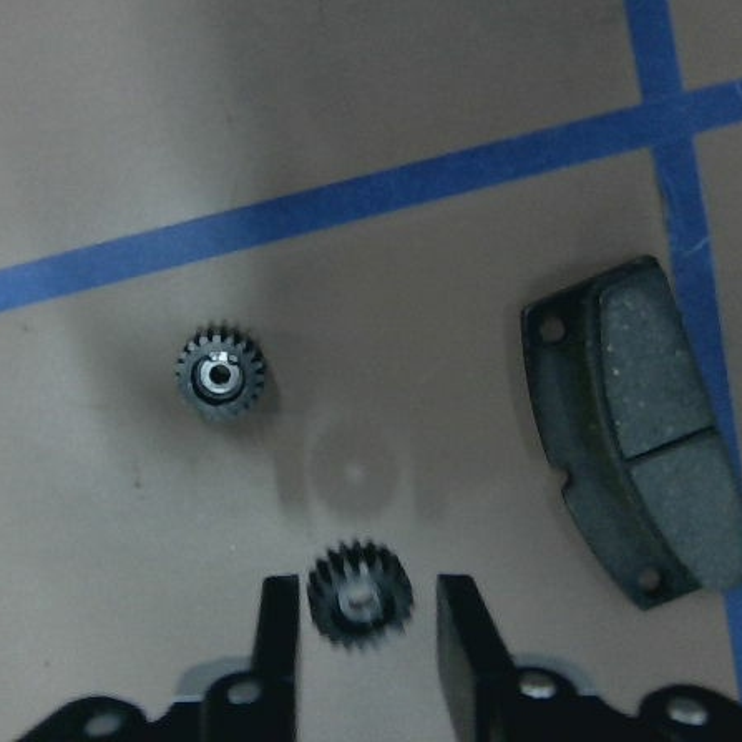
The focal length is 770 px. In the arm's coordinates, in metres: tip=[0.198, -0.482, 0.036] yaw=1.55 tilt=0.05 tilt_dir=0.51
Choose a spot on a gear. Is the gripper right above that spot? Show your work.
Gear: at (361, 596)
Going straight down, the gripper lands at: (367, 622)
Offset right in the picture ~ -0.002 m
Offset up in the picture ~ 0.011 m
Picture right, in the arm's axes = (cos(yaw), sin(yaw)) = (cos(1.55), sin(1.55)) = (0.021, 1.000)
Picture up, in the arm's axes = (-sin(yaw), cos(yaw)) = (-1.000, 0.021)
Move = offset right * picture right + offset up * picture up = -0.002 * (0.021, 1.000) + 0.011 * (-1.000, 0.021) = (-0.011, -0.002) m
New position = tip + move = (0.198, -0.482) + (-0.011, -0.002) = (0.187, -0.484) m
Length of the move = sqrt((-0.011)**2 + (-0.002)**2) = 0.011 m
Lined up (within 0.02 m)? 0.011 < 0.02, so yes
